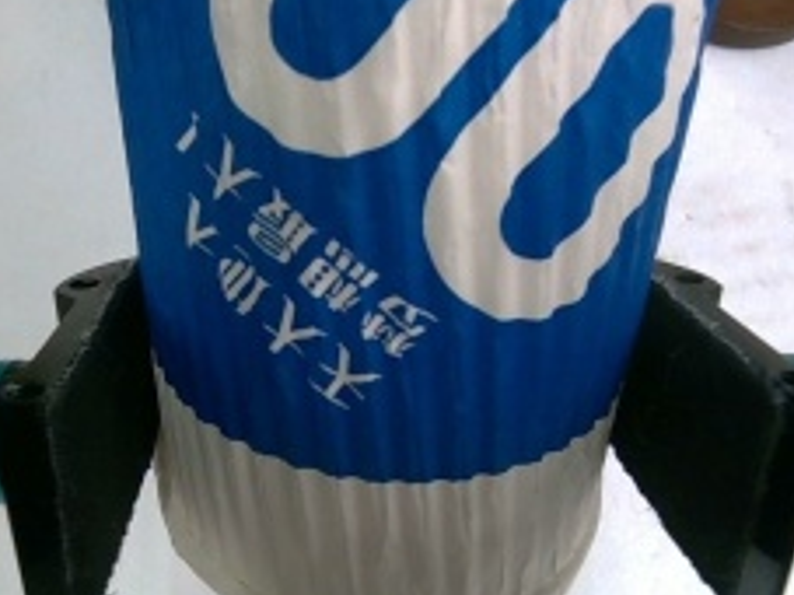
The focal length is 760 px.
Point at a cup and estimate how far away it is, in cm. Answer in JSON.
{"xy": [407, 96], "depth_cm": 6.4}
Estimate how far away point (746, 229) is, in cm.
24.3
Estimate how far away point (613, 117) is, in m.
0.069
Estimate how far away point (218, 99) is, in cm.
6.9
